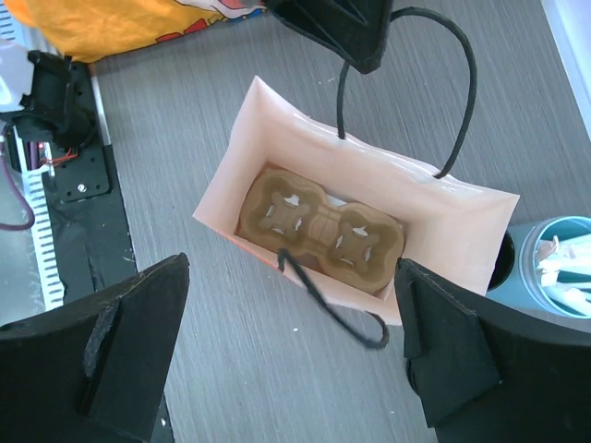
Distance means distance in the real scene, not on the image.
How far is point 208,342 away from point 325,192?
0.263 metres

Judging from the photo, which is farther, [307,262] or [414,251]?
[307,262]

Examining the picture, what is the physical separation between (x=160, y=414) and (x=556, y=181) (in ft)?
2.167

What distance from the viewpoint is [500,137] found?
546 millimetres

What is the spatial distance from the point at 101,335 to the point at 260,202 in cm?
40.6

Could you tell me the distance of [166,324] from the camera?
0.123 metres

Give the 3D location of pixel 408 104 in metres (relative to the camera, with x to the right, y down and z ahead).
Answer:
(0.169, -0.176, 0.544)

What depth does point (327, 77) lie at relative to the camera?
542 millimetres

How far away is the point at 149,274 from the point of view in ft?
0.377

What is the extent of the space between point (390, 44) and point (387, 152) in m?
0.362

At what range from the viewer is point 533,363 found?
62 millimetres

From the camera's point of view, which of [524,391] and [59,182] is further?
[59,182]

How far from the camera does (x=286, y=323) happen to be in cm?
49.8

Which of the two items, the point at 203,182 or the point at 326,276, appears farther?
the point at 203,182

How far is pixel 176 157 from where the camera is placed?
1.697 ft

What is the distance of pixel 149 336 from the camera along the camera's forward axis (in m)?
0.110

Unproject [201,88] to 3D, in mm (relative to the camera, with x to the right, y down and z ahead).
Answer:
(-140, -196, 531)
